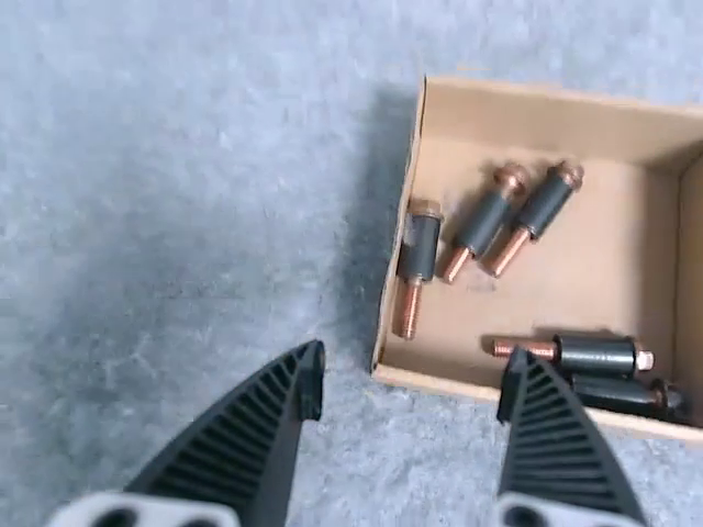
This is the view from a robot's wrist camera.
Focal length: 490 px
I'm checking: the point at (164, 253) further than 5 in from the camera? yes
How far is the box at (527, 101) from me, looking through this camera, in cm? roughly 24.3 cm
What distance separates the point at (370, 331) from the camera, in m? roughly 0.267 m
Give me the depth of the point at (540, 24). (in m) roughly 0.308 m
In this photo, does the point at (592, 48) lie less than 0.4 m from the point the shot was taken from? yes
